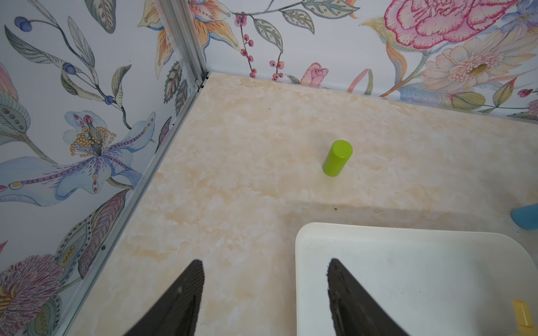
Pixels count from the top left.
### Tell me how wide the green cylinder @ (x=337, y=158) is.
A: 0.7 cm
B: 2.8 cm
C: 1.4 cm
B

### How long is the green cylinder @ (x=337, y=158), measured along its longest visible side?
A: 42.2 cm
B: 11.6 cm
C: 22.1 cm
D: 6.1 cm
D

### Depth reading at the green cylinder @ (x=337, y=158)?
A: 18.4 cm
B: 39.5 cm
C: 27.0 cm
C

